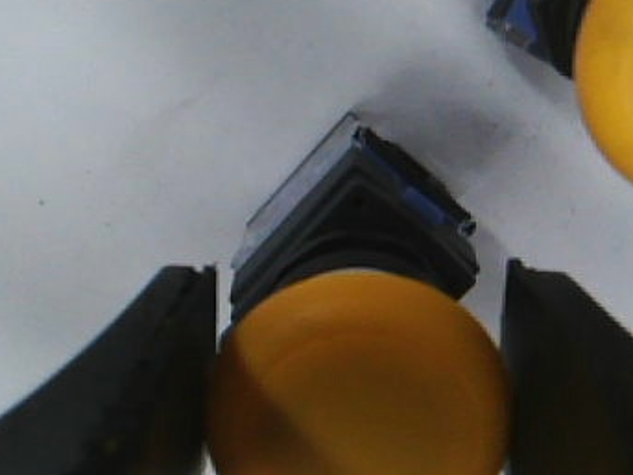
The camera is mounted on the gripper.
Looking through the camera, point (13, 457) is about 7.7 centimeters away.
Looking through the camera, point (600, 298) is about 19.0 centimeters away.
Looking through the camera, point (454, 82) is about 17.4 centimeters away.
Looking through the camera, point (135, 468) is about 8.5 centimeters away.
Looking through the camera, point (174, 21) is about 17.2 centimeters away.
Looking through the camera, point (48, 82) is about 17.7 centimeters away.
